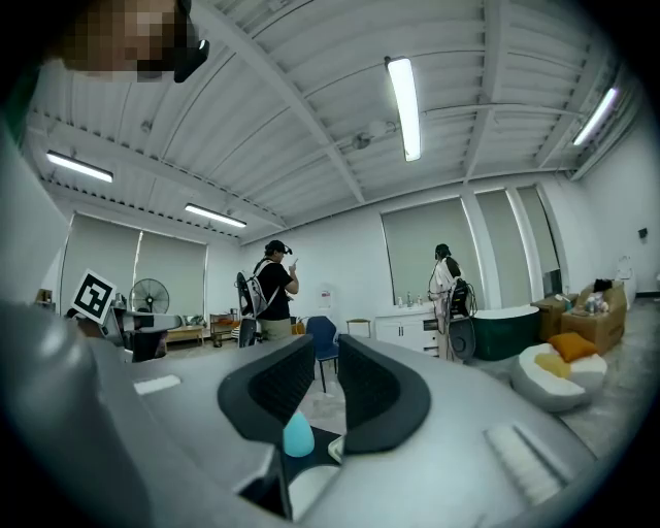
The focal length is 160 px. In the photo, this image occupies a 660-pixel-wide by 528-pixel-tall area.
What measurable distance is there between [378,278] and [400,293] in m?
0.44

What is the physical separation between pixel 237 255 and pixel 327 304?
3129 mm

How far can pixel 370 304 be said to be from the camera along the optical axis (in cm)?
254.8

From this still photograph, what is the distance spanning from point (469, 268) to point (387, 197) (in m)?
1.83

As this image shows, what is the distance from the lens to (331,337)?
6.369 feet

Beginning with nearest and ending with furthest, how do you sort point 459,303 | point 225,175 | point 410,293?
point 459,303 → point 225,175 → point 410,293

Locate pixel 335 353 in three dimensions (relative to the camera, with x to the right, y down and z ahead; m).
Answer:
(0.131, 1.110, 1.647)

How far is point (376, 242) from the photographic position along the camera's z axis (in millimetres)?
2713

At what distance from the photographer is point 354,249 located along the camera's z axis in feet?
9.43

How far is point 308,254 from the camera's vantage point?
3289 millimetres

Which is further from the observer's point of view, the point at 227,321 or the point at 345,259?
the point at 227,321

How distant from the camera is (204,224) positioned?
3207 mm

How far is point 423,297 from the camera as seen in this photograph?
2223 millimetres

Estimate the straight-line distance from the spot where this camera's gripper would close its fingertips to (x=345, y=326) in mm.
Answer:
2822

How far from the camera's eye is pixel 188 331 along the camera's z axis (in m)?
2.50

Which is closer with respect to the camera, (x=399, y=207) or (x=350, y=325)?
(x=350, y=325)

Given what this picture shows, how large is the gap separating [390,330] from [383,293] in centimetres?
75.0

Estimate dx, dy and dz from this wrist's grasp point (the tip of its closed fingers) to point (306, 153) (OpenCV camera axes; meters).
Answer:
(-0.217, -1.392, 1.660)

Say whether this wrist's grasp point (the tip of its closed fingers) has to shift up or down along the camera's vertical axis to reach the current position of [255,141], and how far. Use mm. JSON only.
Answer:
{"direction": "up", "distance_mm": 1409}

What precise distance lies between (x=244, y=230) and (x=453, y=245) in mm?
4569

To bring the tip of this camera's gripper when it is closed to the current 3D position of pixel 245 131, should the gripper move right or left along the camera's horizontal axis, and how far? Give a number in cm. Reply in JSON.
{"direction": "left", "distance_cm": 85.2}

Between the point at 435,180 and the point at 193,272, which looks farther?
the point at 193,272

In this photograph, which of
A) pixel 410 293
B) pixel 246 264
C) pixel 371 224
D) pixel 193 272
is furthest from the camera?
pixel 246 264

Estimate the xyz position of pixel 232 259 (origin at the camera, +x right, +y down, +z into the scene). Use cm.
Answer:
(-261.1, 4.1, 406.8)

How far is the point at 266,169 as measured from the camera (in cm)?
195.7

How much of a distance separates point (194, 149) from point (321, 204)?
229.1cm

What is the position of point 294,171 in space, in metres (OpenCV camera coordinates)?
(-0.434, -1.253, 2.077)
